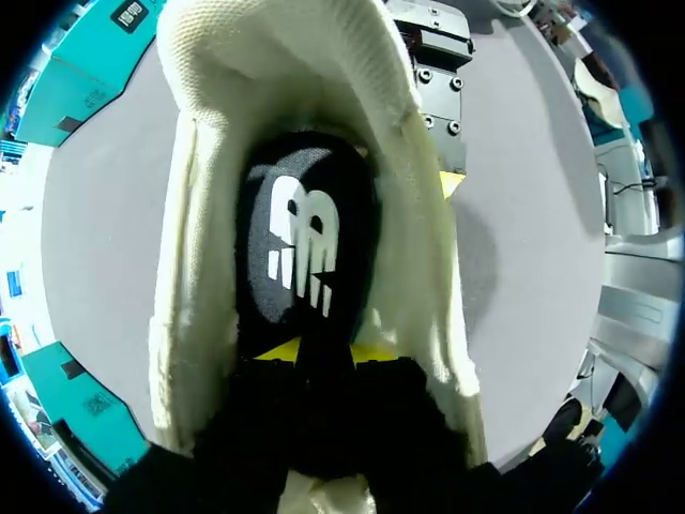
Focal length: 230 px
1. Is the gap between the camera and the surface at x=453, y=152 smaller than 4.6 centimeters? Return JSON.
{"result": false}
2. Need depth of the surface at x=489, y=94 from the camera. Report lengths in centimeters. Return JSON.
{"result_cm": 11.9}
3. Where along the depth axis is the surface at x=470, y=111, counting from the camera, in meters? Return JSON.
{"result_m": 0.122}
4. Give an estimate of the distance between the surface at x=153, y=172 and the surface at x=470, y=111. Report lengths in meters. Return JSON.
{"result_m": 0.251}
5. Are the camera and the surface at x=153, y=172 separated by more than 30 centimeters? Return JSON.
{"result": false}
